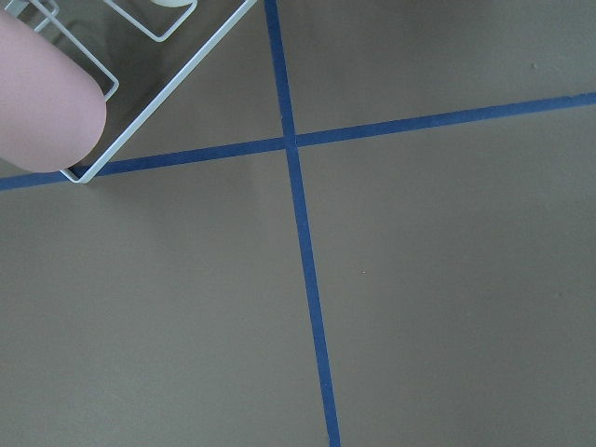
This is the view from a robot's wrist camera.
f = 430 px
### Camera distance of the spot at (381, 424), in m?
The camera is 0.374 meters from the spot at (381, 424).

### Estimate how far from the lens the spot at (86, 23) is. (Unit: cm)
Roughly 34.7 centimeters from the viewpoint.

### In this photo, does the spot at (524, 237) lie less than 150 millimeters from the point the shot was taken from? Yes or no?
No.

